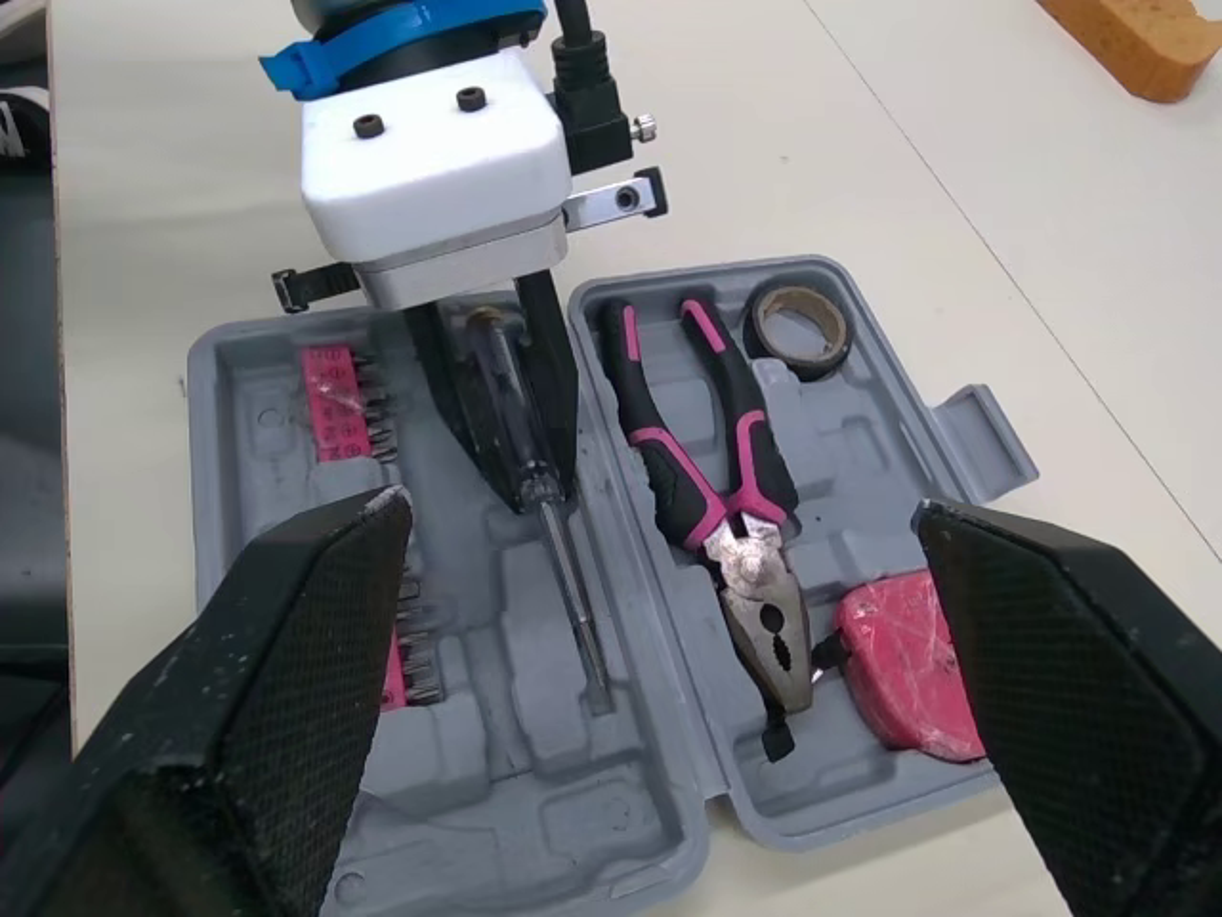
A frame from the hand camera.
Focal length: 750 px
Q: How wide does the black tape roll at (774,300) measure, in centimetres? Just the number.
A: 4.1
